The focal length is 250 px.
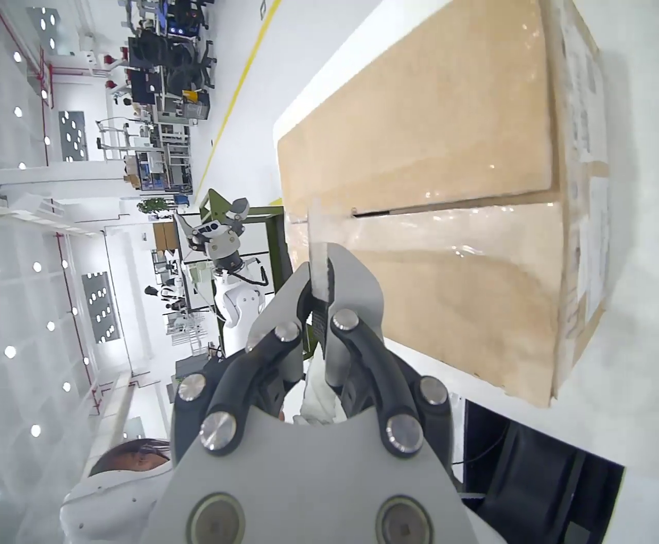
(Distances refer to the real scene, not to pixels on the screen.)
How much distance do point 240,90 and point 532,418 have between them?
3334 mm

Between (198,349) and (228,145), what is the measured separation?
461.9 cm

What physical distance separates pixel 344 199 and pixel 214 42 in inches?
173.48

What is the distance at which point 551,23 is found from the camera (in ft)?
0.309

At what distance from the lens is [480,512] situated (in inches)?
20.30

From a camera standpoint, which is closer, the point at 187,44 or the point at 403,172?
the point at 403,172

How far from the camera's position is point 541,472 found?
469 mm

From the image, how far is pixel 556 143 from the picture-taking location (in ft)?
0.350

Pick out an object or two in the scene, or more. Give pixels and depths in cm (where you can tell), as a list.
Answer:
- clear tape (317,232)
- box (412,129): 16.7 cm

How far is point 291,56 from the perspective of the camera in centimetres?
167.9

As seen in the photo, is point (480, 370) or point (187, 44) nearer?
point (480, 370)

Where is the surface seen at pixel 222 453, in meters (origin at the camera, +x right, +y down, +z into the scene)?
(-0.021, 0.042, 0.051)

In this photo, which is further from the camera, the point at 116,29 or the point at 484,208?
the point at 116,29

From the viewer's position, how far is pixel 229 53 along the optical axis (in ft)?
8.987

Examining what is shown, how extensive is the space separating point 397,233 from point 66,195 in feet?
23.852

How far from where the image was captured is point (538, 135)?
0.365ft

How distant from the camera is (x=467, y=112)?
0.136m

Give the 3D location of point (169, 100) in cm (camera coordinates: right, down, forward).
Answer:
(-253.1, -270.1, 392.7)
